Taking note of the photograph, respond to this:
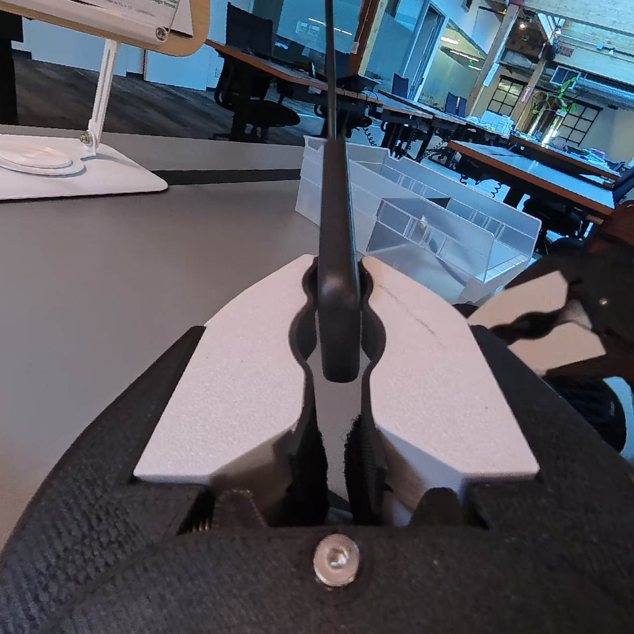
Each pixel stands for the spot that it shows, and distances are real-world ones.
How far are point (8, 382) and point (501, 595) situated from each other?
0.249m

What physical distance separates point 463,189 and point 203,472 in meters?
0.609

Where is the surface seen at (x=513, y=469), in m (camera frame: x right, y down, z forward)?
(0.032, 0.024, 0.064)

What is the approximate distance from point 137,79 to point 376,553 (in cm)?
563.2

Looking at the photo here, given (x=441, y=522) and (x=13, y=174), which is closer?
(x=441, y=522)

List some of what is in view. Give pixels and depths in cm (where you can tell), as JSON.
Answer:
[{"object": "black cable plug", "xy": [337, 323]}, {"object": "clear plastic bin", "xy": [430, 226]}, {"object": "grey worktop", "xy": [50, 328], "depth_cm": 25.5}]

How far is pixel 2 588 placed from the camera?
56 millimetres

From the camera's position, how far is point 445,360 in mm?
84

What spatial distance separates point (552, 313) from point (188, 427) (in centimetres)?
26.4

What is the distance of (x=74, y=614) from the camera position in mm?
50

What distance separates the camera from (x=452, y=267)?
41.8 cm

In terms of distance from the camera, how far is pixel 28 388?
0.219 m

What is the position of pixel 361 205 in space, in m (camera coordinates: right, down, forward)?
(0.057, -0.140, 0.472)

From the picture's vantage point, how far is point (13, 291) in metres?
0.272

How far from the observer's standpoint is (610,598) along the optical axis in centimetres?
4.9

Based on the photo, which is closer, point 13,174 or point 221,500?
point 221,500

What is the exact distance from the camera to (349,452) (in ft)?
0.785
